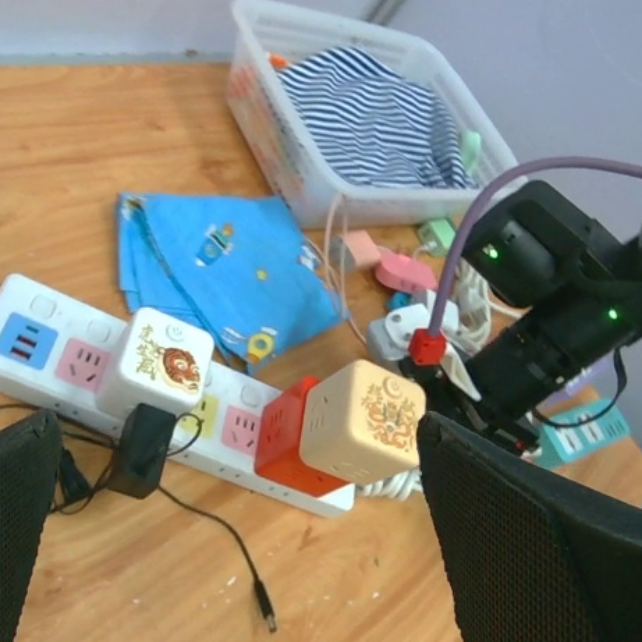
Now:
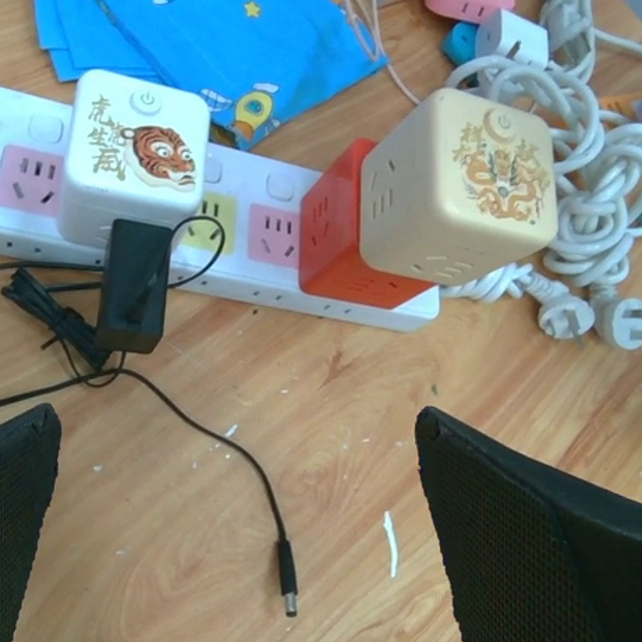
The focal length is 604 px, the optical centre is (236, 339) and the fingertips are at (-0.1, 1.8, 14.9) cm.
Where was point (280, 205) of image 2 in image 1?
[248, 409]
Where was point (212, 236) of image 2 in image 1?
[197, 423]
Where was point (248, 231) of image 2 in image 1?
[223, 424]
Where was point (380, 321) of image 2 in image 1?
[308, 505]
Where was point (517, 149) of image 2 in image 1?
[402, 403]
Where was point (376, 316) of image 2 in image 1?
[306, 501]
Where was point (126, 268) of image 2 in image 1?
[142, 436]
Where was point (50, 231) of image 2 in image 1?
[89, 401]
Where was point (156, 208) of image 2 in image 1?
[169, 401]
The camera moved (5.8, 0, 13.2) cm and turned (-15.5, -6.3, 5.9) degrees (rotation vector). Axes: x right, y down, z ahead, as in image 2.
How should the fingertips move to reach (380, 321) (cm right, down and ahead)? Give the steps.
In image 1: (308, 505)
Lens distortion: small
Corrected for the turn = (308, 505) rotated by (15.5, 6.3, -5.9) degrees = (381, 328)
Shift in y = 328 - 321 = 7 px, too small to triangulate
Depth by eye ≈ 34.8 cm
Right of the camera = (x - centre x) · depth / focal length = (380 - 236) · 34.8 / 604 = 8.3 cm
Down from the camera = (y - centre y) · depth / focal length = (321 - 339) · 34.8 / 604 = -1.0 cm
From the fingertips = (right, down, depth) - fingertips = (8.3, -1.0, 34.8) - (-0.1, 1.8, 14.9) = (8.4, -2.8, 19.9) cm
Between the fingers? no
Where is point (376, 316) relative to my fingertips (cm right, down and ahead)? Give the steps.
In image 1: (306, 501)
Lens distortion: small
Corrected for the turn = (306, 501) rotated by (15.5, 6.3, -5.9) degrees = (379, 324)
Shift in y = 324 - 316 = 8 px, too small to triangulate
Depth by eye ≈ 34.1 cm
Right of the camera = (x - centre x) · depth / focal length = (376 - 236) · 34.1 / 604 = 7.9 cm
Down from the camera = (y - centre y) · depth / focal length = (316 - 339) · 34.1 / 604 = -1.3 cm
From the fingertips = (right, down, depth) - fingertips = (7.9, -1.3, 34.1) - (-0.1, 1.8, 14.9) = (8.0, -3.1, 19.2) cm
Between the fingers? no
